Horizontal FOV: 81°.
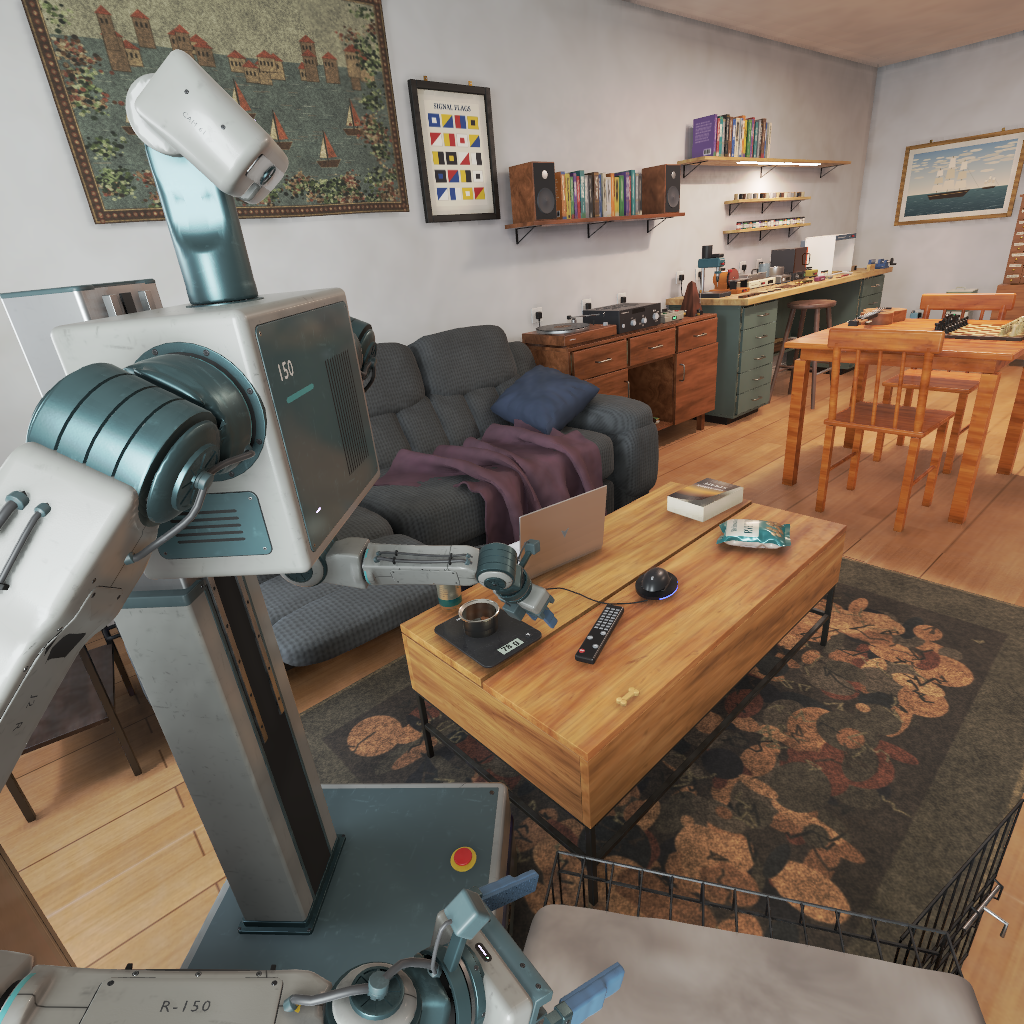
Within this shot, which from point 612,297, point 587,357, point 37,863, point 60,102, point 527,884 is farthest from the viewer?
point 612,297

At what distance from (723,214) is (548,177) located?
6.683ft

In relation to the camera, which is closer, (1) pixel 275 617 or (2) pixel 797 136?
(1) pixel 275 617

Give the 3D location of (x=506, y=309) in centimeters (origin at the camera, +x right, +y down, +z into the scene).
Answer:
(-3.1, -114.4, 336.9)

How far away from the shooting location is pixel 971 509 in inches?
108.55

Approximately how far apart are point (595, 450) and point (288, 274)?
1.520 meters

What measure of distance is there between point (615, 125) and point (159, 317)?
12.480ft

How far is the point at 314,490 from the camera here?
652 mm

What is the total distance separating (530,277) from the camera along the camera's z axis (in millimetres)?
3422

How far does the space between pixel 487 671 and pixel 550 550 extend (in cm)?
44.3

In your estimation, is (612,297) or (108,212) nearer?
(108,212)

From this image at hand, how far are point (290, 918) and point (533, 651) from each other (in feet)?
2.161

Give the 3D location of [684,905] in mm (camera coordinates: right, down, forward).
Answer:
(358, 816, 1236)

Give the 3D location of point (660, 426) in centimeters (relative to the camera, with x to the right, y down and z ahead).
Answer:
(95.5, -55.0, 383.3)

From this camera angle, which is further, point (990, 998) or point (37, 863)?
point (37, 863)

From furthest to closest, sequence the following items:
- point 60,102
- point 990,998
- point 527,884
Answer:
point 60,102 → point 990,998 → point 527,884

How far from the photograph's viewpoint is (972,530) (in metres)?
2.577

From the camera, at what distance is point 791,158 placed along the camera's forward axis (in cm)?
486.2

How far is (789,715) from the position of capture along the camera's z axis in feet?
5.543

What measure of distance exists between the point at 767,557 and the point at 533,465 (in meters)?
0.998

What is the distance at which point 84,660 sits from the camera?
1532mm

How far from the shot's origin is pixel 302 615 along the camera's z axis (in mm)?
1528

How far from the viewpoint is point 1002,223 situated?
16.761 ft
